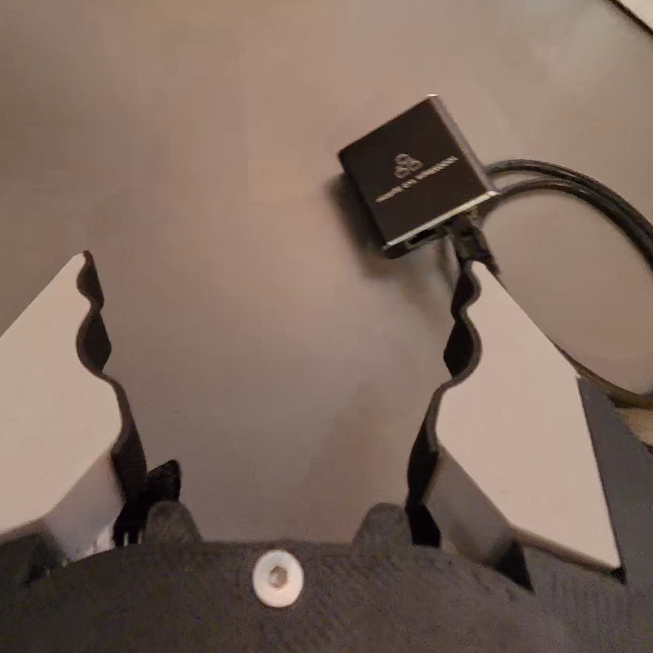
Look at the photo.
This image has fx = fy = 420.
the spot at pixel (191, 26) depth (from camera):
23.0 cm.
lens-to-switch at pixel (418, 172) distance:
18.6 cm.
the spot at pixel (531, 296) z distance from camera:
22.1 cm.
camera range to the spot at pixel (74, 325):
8.9 cm.
